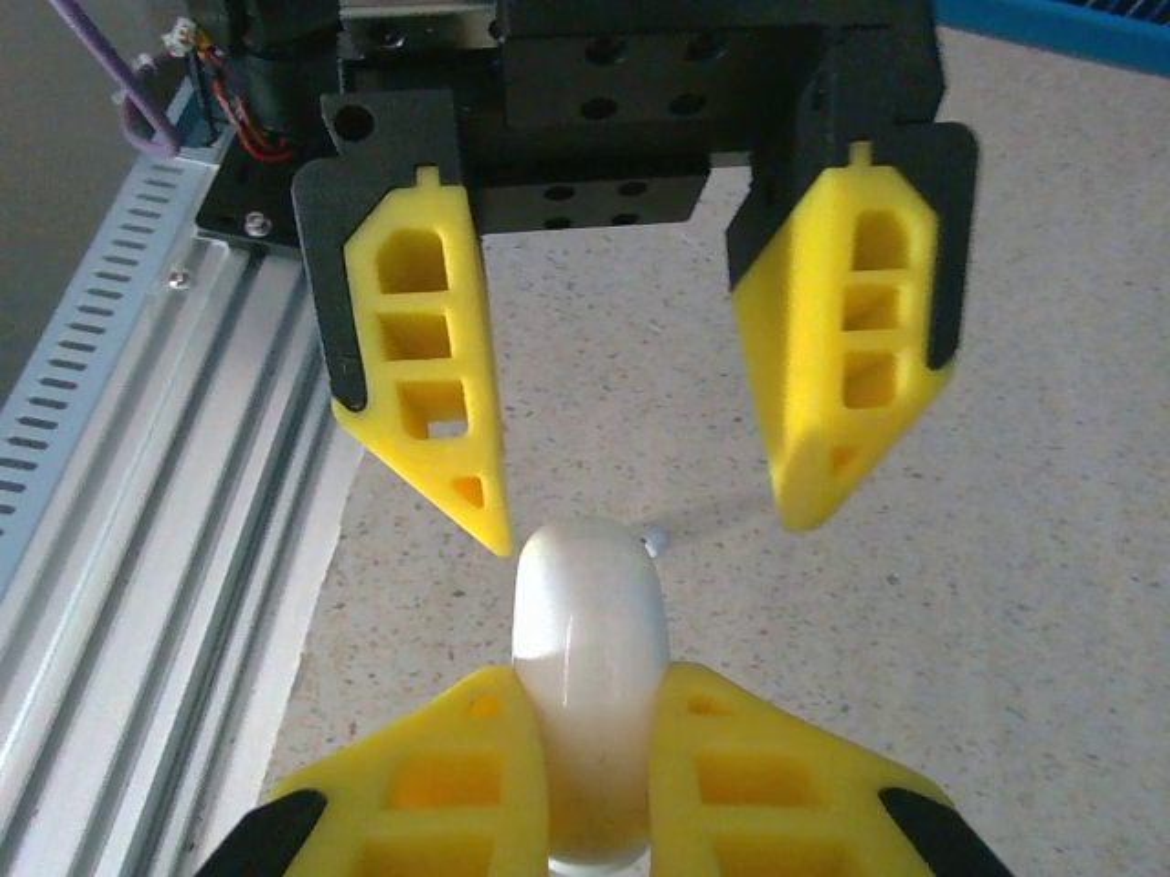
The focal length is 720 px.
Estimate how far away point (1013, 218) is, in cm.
48.7
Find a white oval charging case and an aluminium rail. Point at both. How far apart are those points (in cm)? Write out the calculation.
White oval charging case: at (585, 678), depth ≈ 8.2 cm
Aluminium rail: at (167, 421), depth ≈ 35.2 cm
Difference in the image plane ≈ 21.2 cm
Depth difference = 35.2 - 8.2 = 27.0 cm
Distance = sqrt(difference in the image plane^2 + depth difference^2) = sqrt(21.2^2 + 27.0^2) = 34.3 cm
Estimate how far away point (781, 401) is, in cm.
12.8
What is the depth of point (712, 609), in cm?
35.2
